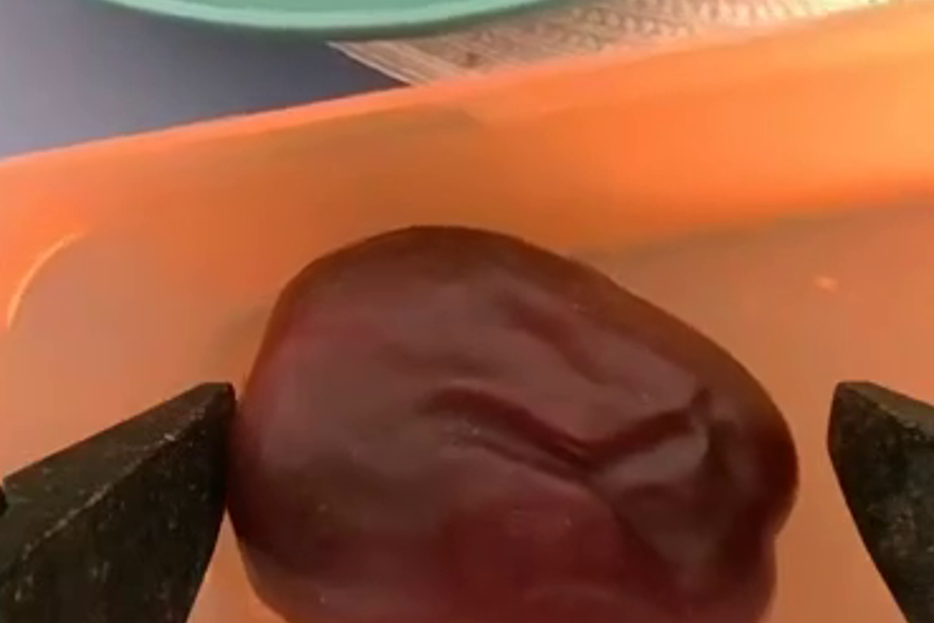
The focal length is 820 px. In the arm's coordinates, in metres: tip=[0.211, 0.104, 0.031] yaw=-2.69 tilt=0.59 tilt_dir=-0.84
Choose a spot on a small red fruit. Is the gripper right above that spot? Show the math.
Small red fruit: pixel (510, 457)
Spot straight below the gripper: (531, 413)
Error right in the picture ≈ 0.000 m
Error up in the picture ≈ -0.005 m
Picture right, in the arm's axes = (cos(yaw), sin(yaw)) = (cos(-2.69), sin(-2.69)) = (-0.900, -0.436)
Picture up, in the arm's axes = (-sin(yaw), cos(yaw)) = (0.436, -0.900)
Move = error right * picture right + error up * picture up = 0.000 * (-0.900, -0.436) + (-0.005) * (0.436, -0.900) = (-0.002, 0.005) m
Goal = tip + move = (0.211, 0.104) + (-0.002, 0.005) = (0.209, 0.109) m
Length of the move = sqrt((-0.002)^2 + 0.005^2) = 0.005 m
Lined up (within 0.02 m)? 0.005 < 0.02, so yes
